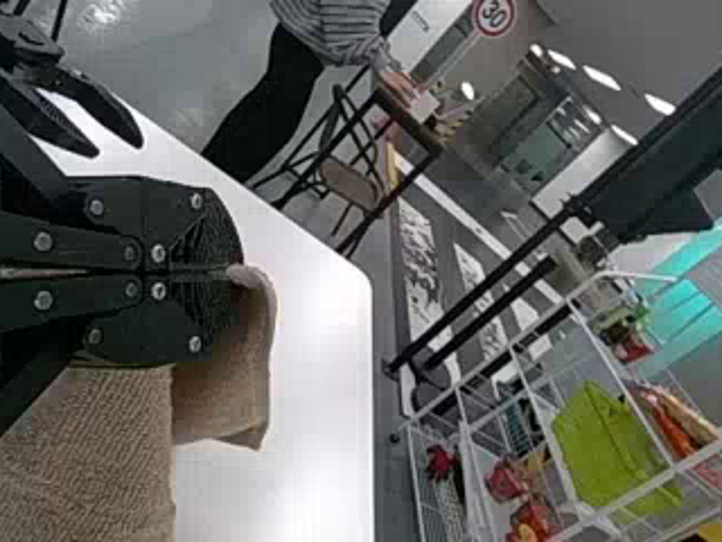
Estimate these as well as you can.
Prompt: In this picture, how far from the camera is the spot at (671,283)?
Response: 1.650 m, roughly.

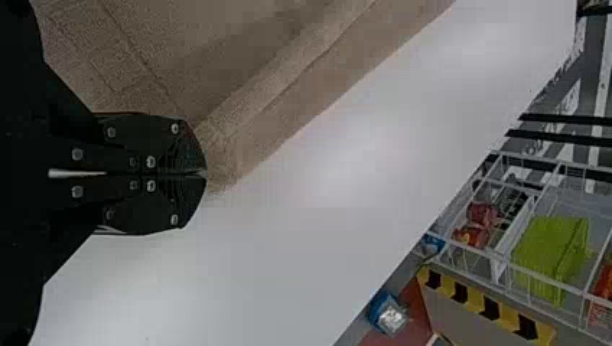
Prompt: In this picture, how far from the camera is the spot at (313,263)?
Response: 0.391 m, roughly.

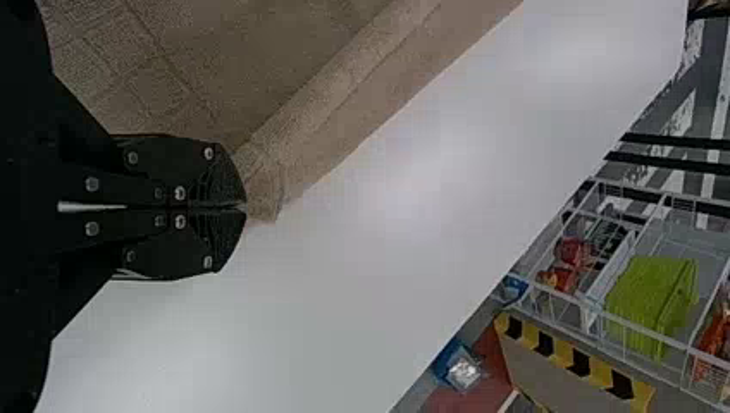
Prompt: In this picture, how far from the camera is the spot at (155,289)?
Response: 0.265 m, roughly.

